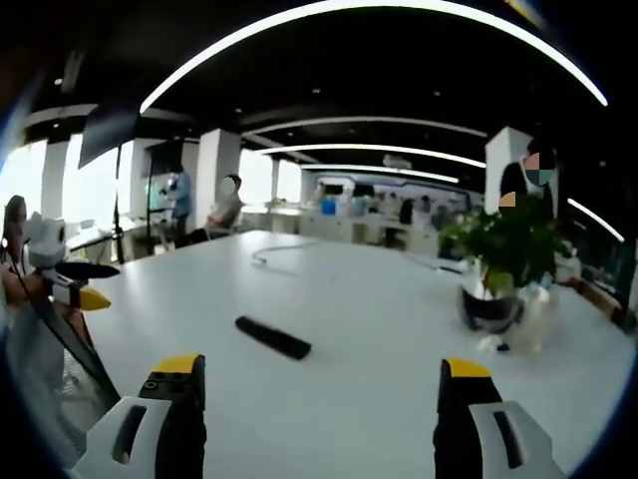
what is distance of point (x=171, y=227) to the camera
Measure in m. 1.92
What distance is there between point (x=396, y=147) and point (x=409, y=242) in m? 2.53
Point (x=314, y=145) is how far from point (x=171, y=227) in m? 3.54
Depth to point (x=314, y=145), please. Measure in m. 4.27
